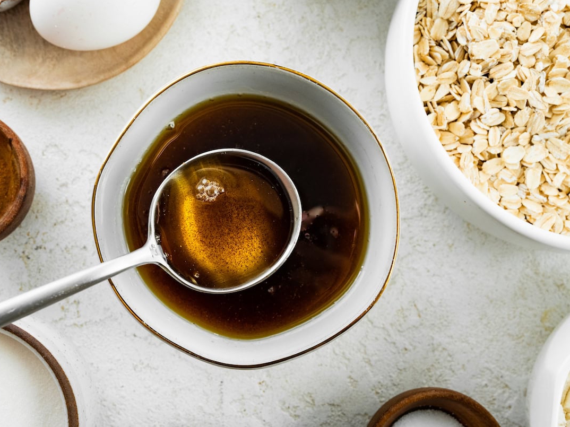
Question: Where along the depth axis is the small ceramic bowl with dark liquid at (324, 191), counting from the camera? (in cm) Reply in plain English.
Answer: About 34.5 centimetres.

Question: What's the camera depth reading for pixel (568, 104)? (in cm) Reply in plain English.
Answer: Roughly 35.4 centimetres.

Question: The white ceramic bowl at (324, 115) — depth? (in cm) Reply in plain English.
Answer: That's 33.8 centimetres.

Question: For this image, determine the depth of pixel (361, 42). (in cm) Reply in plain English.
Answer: 38.8 centimetres.

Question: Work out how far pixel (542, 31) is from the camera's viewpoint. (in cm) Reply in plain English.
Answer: Approximately 35.5 centimetres.

